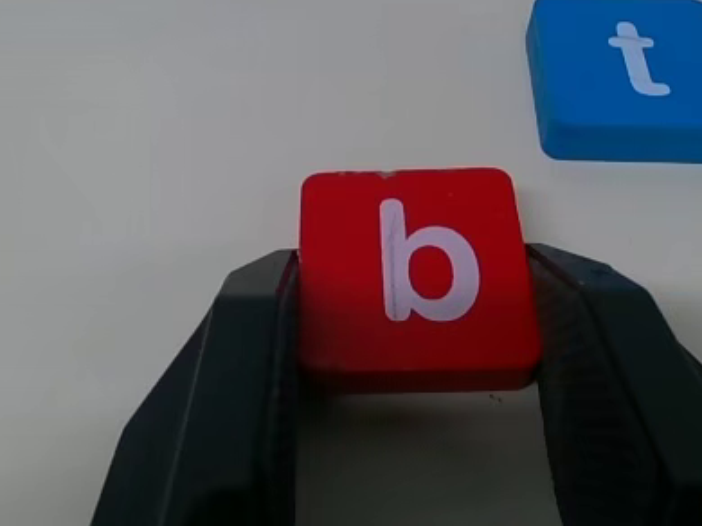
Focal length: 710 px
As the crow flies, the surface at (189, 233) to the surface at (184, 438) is 0.055 m.
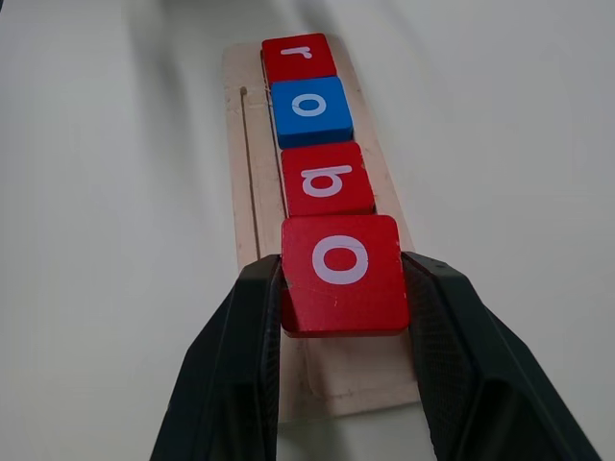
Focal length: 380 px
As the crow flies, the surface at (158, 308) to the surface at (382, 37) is 0.171 m.
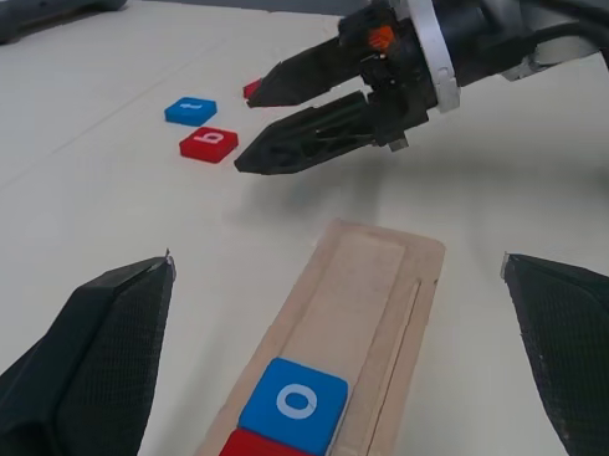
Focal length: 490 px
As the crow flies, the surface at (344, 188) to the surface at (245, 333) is 0.134 m.
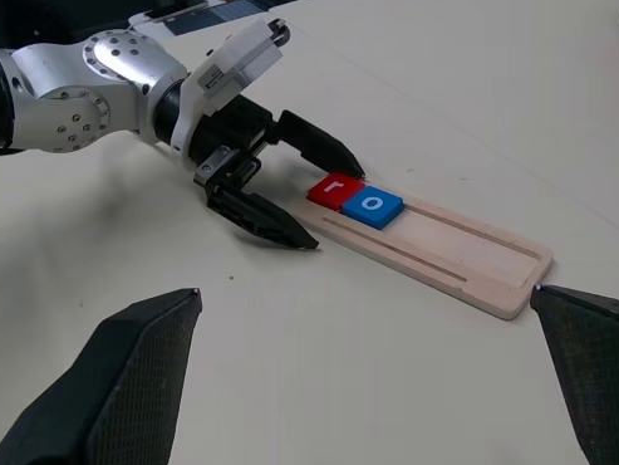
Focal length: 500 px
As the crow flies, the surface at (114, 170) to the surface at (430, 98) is 0.288 m.
